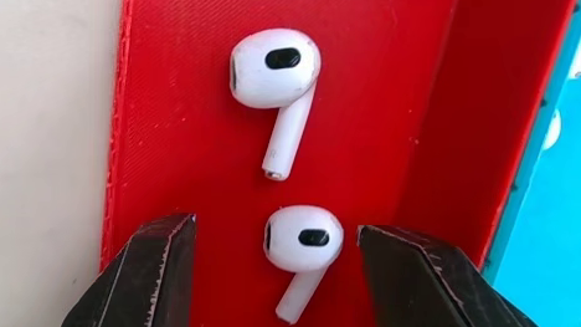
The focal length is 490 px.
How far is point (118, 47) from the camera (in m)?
0.097
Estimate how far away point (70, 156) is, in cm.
10.2
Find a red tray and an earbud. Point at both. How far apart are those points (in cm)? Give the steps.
Red tray: at (440, 46), depth ≈ 10.8 cm
Earbud: at (277, 61), depth ≈ 9.1 cm
Gap across the image ≈ 3.8 cm
Depth gap = 10.8 − 9.1 = 1.7 cm
Straight-line distance = √(gap across the image² + depth gap²) = √(3.8² + 1.7²) = 4.2 cm
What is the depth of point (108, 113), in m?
0.101
